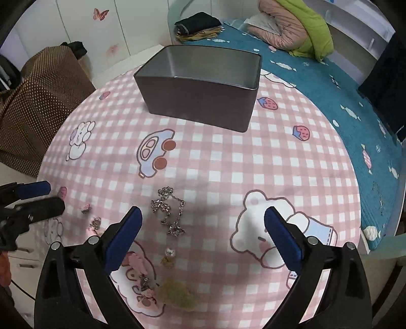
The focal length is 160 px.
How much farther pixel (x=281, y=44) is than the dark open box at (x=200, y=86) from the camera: twenty-five inches.
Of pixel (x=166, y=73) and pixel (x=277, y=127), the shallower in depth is pixel (x=277, y=127).
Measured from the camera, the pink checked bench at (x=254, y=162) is seven inches away.
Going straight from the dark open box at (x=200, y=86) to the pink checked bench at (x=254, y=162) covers four inches.
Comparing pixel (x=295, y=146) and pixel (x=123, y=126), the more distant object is pixel (x=123, y=126).
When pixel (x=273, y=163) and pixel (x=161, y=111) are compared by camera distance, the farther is pixel (x=161, y=111).
